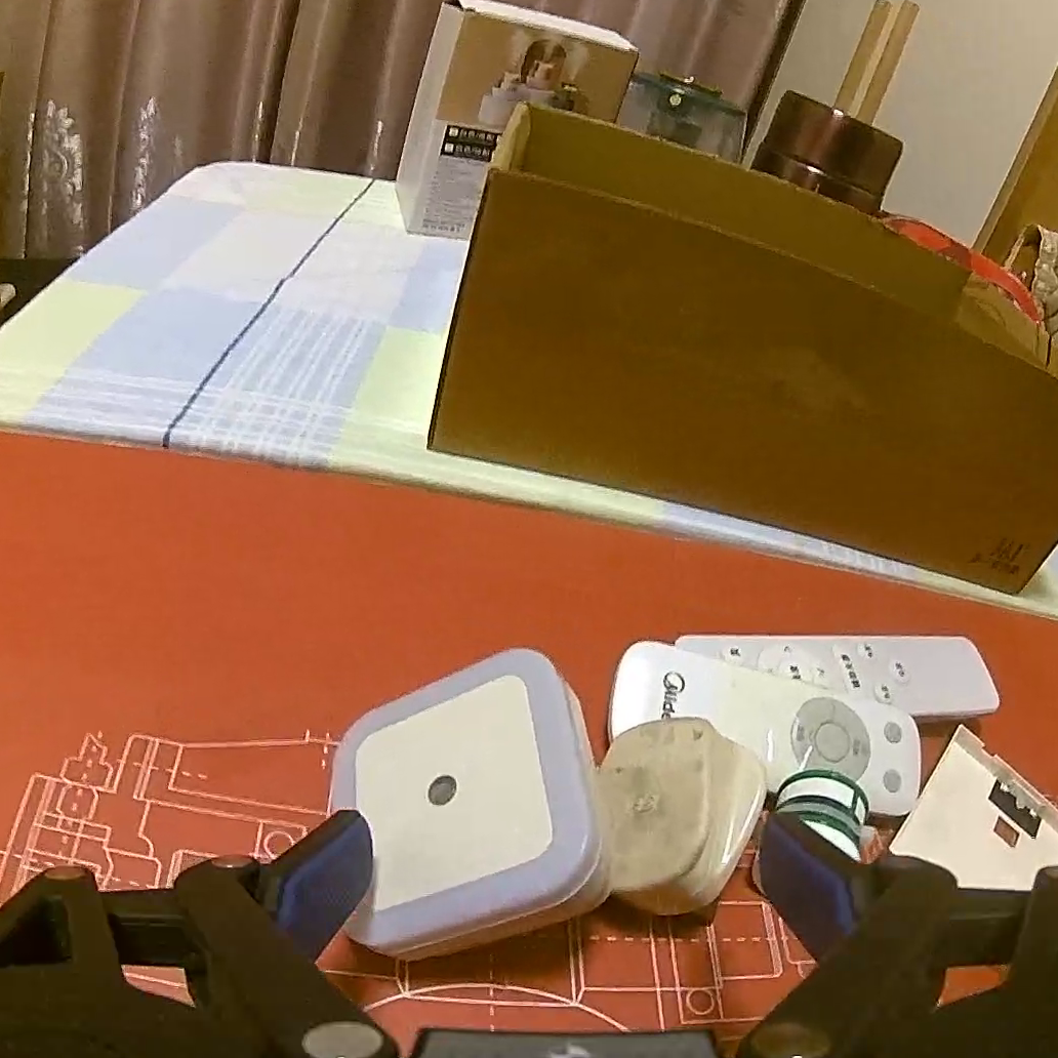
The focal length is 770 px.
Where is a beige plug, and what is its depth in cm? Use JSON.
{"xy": [677, 813], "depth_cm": 18.5}
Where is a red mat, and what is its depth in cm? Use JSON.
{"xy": [179, 603], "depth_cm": 23.3}
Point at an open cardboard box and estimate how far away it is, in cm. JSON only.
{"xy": [743, 367], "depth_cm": 29.3}
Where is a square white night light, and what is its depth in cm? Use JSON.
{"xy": [466, 798], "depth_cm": 16.5}
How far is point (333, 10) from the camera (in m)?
0.939
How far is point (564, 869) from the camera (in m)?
0.148
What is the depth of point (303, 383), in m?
0.337
